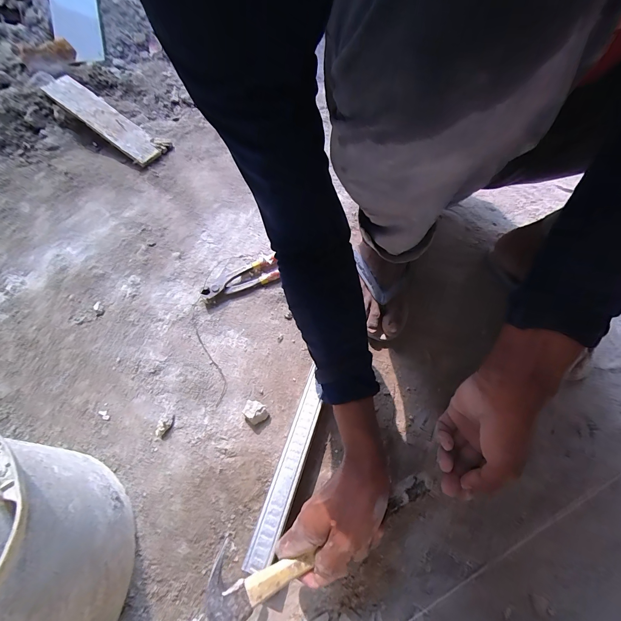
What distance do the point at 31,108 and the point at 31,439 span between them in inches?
26.75

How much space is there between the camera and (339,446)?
0.42 meters

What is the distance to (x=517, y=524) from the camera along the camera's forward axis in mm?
363

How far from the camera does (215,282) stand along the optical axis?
52.7cm

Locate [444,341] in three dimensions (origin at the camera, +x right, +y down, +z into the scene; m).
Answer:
(0.218, 0.051, 0.492)

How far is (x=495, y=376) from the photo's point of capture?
0.29 m

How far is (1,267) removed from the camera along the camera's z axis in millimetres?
540

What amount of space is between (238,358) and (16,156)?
663mm

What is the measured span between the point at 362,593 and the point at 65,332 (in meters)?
0.55

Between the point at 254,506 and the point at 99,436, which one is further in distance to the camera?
the point at 99,436

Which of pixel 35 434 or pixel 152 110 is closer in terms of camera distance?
pixel 35 434

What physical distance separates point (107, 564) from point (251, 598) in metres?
0.15

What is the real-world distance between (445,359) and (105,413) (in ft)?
1.69

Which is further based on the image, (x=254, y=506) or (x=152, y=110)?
(x=152, y=110)

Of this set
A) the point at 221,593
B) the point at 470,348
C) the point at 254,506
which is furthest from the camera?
the point at 470,348

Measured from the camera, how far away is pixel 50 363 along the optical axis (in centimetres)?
46.8

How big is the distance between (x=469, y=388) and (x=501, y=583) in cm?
22.2

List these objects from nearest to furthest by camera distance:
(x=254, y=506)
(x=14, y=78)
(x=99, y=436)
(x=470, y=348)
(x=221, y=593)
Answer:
(x=221, y=593) → (x=254, y=506) → (x=99, y=436) → (x=470, y=348) → (x=14, y=78)

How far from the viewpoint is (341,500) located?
0.966 ft

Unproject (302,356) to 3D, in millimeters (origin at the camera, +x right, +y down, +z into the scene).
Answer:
(-13, 72, 479)

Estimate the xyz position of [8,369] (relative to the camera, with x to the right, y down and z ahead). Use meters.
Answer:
(-0.463, 0.090, 0.466)

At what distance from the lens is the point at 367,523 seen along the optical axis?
0.28 meters

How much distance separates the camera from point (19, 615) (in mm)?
210
